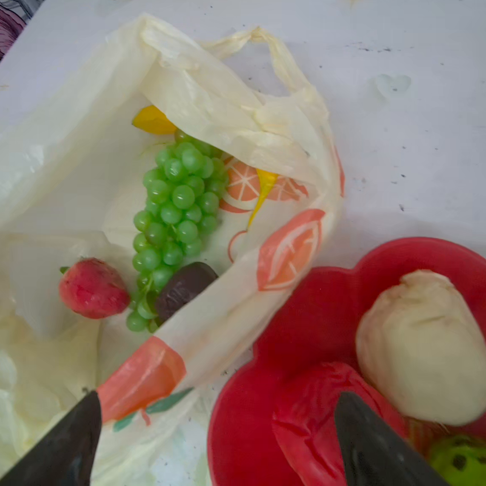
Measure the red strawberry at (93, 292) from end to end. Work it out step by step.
Actual span ≈ 4.8 cm
Edges: (78, 262), (105, 316)
Apparent span = √((105 - 78)² + (316 - 262)²) = 60 px
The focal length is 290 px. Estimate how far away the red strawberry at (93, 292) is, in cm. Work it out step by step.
Depth = focal length × actual span / apparent span = 290 × 4.8 / 60 = 23.2 cm
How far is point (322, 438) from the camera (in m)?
0.15
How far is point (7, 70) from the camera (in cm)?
46.4
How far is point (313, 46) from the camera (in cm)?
33.7
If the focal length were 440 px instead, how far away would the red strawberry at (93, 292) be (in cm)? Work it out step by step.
Depth = focal length × actual span / apparent span = 440 × 4.8 / 60 = 35.2 cm
